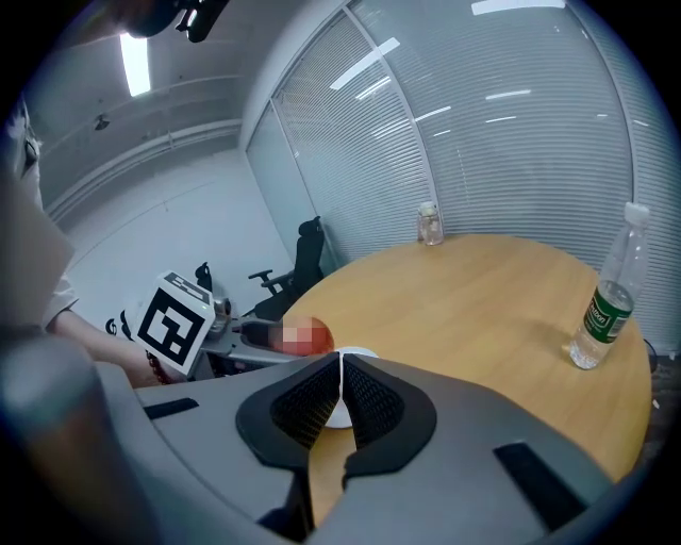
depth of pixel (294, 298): 115.6 centimetres.
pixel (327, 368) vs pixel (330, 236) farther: Pixel (330, 236).
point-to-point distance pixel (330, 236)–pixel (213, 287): 178.4 centimetres.
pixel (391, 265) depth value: 60.4 centimetres.
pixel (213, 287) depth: 186.1 centimetres.
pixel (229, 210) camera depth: 187.5 centimetres.
